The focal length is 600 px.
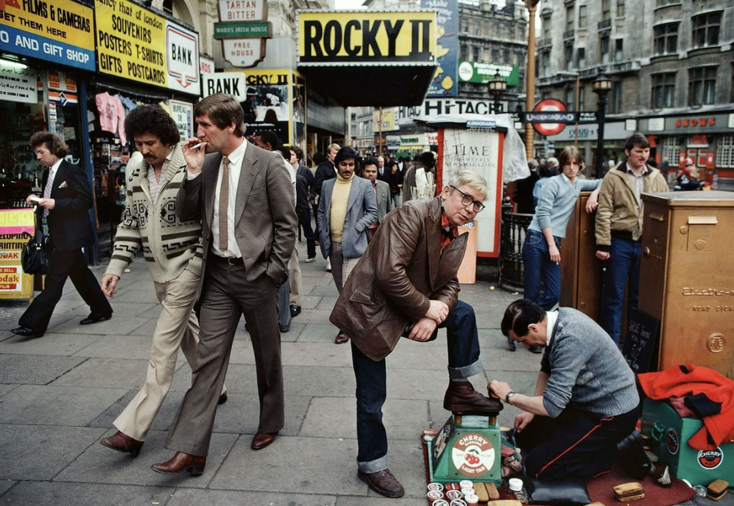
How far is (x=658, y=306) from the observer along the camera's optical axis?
157 inches

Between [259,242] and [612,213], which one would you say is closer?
[259,242]

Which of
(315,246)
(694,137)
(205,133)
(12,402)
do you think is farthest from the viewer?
(694,137)

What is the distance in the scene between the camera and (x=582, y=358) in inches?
123

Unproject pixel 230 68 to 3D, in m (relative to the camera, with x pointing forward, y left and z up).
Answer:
(13.88, 3.17, 4.29)

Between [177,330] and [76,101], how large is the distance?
6934 mm

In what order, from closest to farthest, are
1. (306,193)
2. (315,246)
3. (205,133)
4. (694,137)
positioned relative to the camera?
(205,133) → (306,193) → (315,246) → (694,137)

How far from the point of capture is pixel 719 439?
3203 millimetres

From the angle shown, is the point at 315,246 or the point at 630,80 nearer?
the point at 315,246

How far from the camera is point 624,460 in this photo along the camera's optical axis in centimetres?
343

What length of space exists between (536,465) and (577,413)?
37cm

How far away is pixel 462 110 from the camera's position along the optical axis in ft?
81.0

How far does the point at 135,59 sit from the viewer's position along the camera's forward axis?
10.2m

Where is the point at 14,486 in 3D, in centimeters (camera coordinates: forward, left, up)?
(323, 190, -126)

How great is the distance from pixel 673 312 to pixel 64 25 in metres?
8.35

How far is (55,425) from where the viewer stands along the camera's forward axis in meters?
3.99

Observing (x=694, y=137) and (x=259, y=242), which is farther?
(x=694, y=137)

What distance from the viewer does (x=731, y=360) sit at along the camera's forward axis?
3924 millimetres

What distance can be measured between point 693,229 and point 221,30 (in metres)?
10.1

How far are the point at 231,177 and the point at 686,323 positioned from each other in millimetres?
3017

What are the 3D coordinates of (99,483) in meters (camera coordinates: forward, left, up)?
(3.28, 1.46, -1.26)

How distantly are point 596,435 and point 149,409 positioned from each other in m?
2.51

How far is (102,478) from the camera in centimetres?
333
